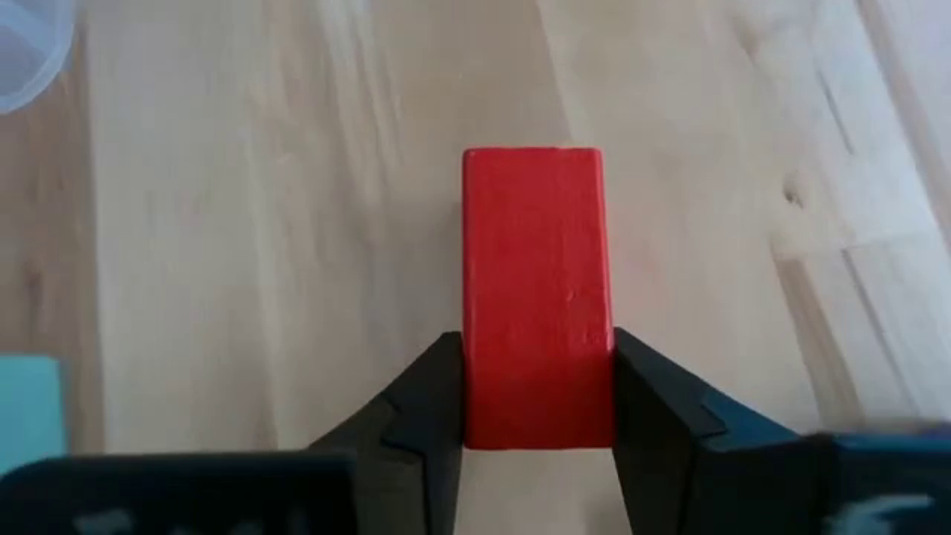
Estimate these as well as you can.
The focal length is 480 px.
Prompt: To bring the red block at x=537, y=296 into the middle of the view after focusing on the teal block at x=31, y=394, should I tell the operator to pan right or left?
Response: right

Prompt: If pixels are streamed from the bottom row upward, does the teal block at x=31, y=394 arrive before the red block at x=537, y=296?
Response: yes

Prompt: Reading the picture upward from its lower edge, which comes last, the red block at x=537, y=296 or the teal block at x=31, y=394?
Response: the red block

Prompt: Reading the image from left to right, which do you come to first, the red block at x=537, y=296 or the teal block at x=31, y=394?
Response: the teal block

